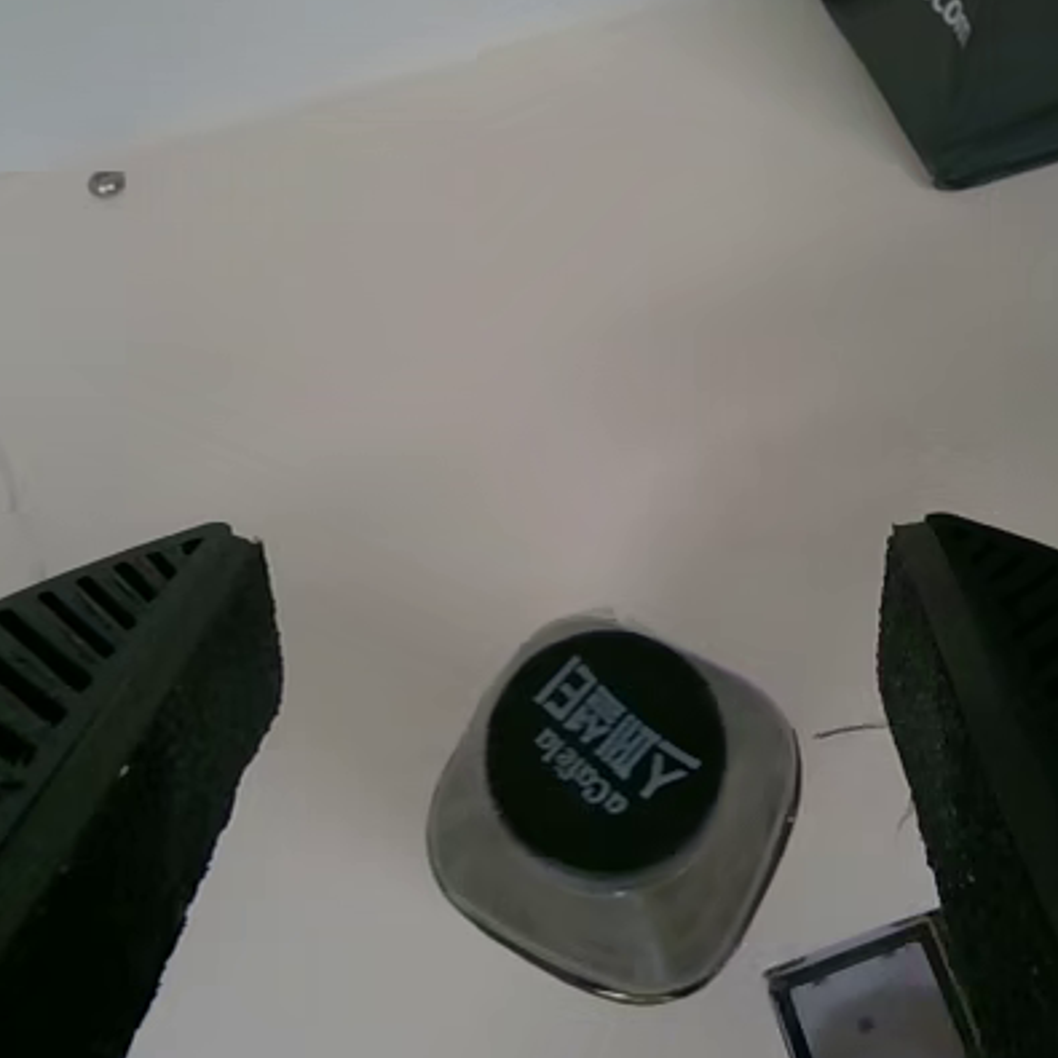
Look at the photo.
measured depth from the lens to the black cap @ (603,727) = 0.162 m
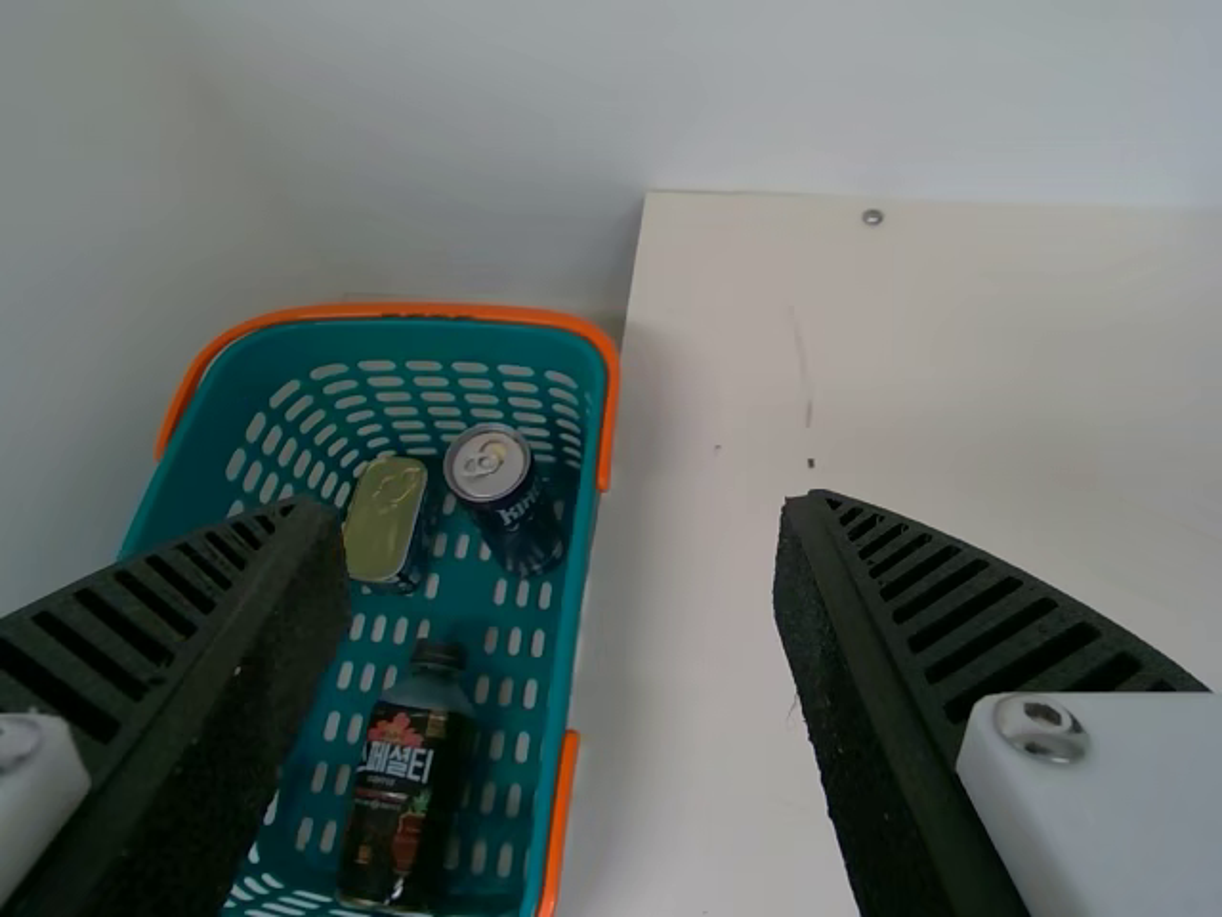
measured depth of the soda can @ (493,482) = 0.466 m
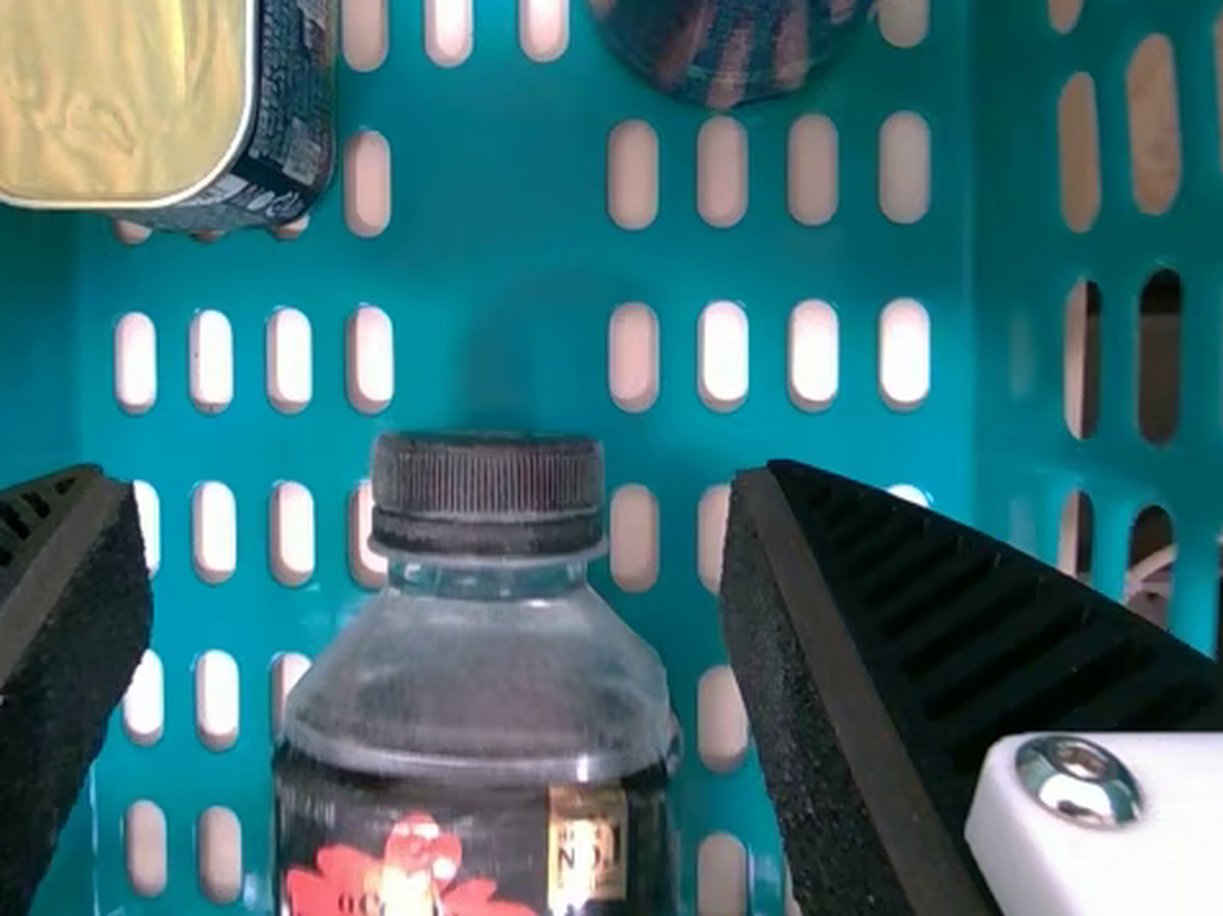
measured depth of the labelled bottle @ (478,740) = 0.148 m
